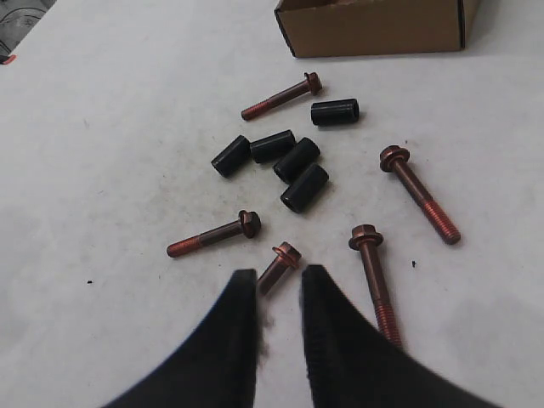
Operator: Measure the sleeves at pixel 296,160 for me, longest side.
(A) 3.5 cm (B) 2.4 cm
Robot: (A) 3.5 cm
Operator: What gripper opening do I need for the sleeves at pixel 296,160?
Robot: 1.6 cm
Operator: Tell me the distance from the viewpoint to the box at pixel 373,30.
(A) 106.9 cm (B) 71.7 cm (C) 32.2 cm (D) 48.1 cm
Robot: (C) 32.2 cm
